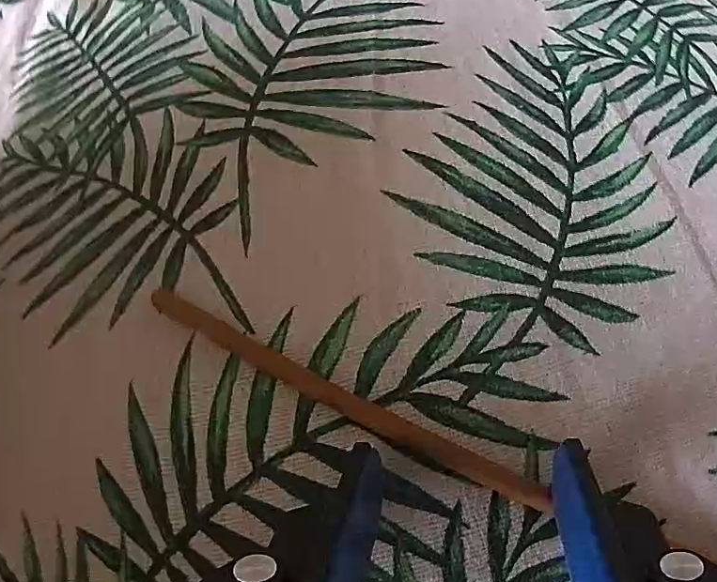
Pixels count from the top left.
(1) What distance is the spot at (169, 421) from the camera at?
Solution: 5.4 inches
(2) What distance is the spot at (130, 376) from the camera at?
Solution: 5.6 inches
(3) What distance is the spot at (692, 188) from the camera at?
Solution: 6.1 inches
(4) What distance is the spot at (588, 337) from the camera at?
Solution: 5.4 inches
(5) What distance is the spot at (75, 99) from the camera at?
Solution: 7.4 inches
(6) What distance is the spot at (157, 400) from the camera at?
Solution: 5.5 inches
